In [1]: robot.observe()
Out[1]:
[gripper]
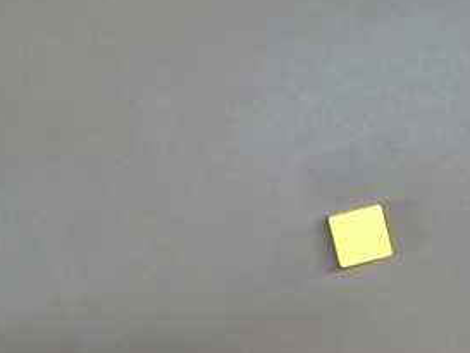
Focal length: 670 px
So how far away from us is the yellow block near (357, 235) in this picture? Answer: 629 mm
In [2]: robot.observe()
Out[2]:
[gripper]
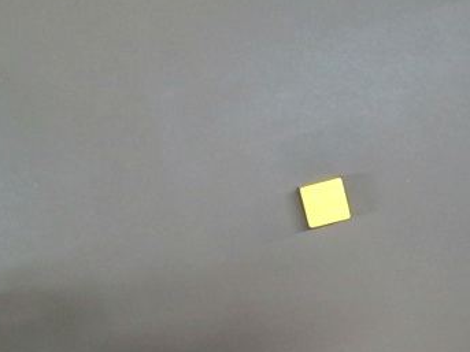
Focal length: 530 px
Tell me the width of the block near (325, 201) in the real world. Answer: 57 mm
